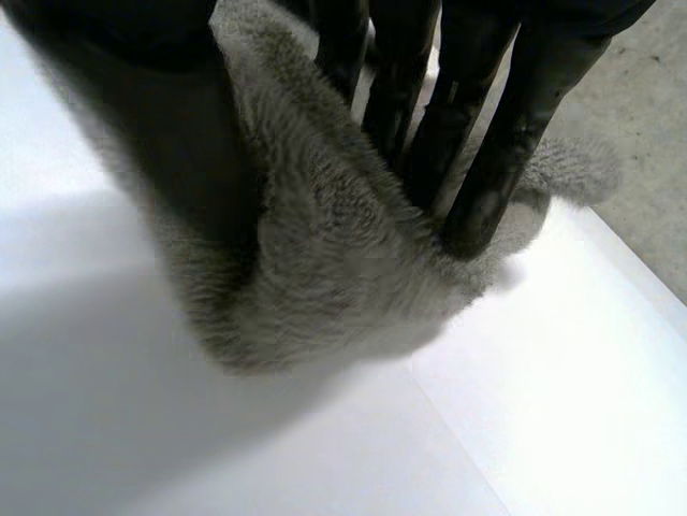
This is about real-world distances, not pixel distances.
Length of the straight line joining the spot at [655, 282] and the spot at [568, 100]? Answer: 26.5 cm
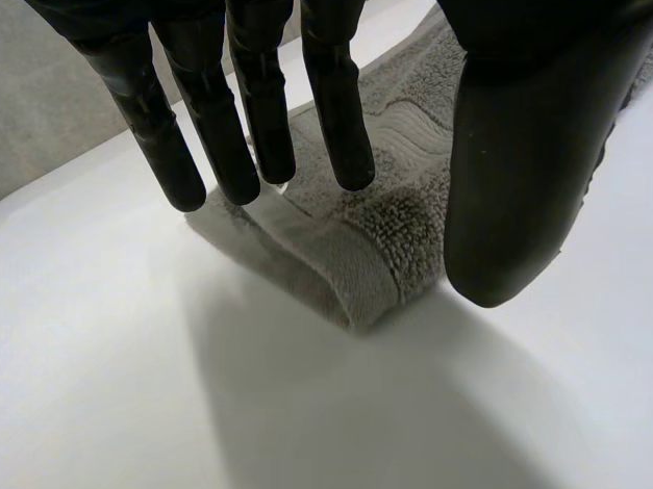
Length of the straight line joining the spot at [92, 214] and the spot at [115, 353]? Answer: 19.6 cm
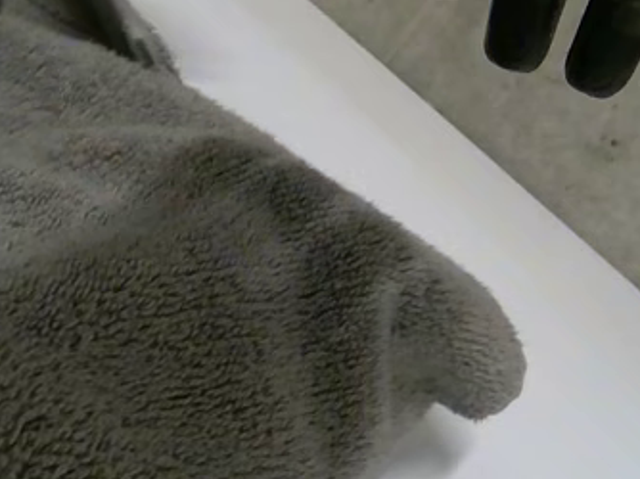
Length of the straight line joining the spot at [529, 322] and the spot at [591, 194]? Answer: 21.8 cm
